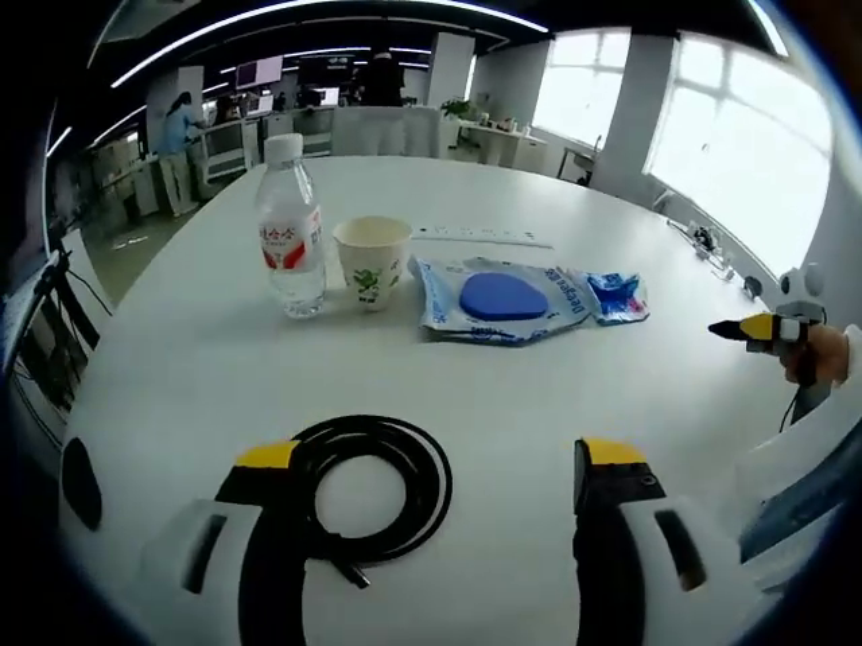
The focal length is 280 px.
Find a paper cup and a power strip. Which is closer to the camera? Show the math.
Paper cup: pixel (384, 252), depth ≈ 23.8 cm
Power strip: pixel (462, 234), depth ≈ 44.5 cm
Depths: 23.8 < 44.5
Answer: paper cup
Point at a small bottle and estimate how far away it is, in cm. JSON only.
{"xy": [286, 202], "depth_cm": 18.6}
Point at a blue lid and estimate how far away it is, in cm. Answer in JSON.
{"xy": [492, 296], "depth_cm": 31.7}
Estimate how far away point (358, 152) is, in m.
0.94
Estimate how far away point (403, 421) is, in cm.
20.1
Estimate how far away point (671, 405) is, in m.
0.25
